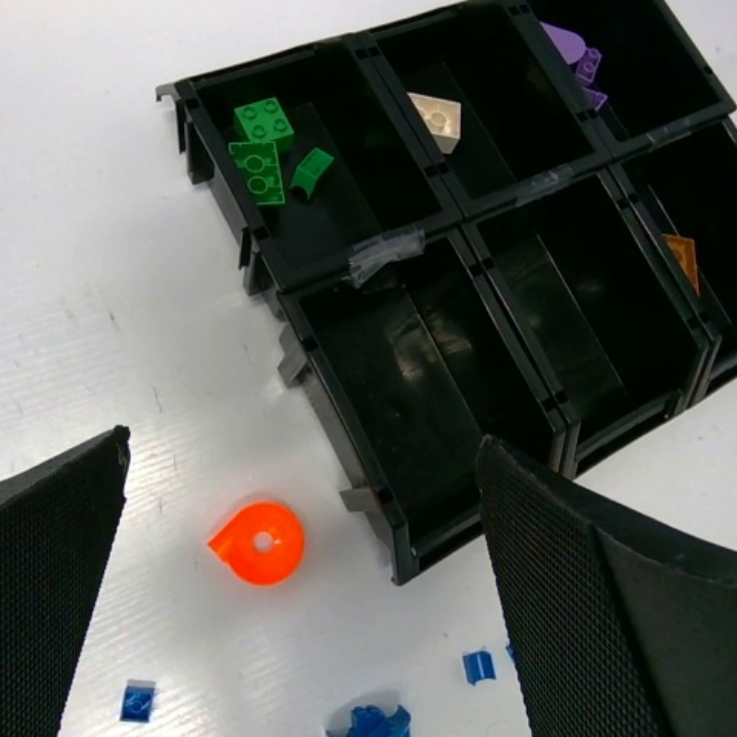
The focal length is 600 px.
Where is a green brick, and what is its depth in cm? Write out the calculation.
Pixel: (261, 122)
Edges: (244, 138), (286, 117)
Apparent size = sqrt((286 - 244)**2 + (138 - 117)**2) = 47 px
True size ~ 3.3 cm
Depth = focal length * true size / apparent size = 600 * 3.3 / 47 = 42.1 cm
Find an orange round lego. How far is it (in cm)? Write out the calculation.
Pixel: (261, 544)
Edges: (235, 573), (293, 514)
Apparent size = sqrt((293 - 235)**2 + (573 - 514)**2) = 83 px
True size ~ 4.7 cm
Depth = focal length * true size / apparent size = 600 * 4.7 / 83 = 34.0 cm
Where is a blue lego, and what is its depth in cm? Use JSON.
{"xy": [476, 664], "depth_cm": 37.6}
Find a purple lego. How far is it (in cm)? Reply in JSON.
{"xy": [590, 69], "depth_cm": 47.5}
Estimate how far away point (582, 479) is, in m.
0.425
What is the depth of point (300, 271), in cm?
32.6
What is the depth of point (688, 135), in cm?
41.3
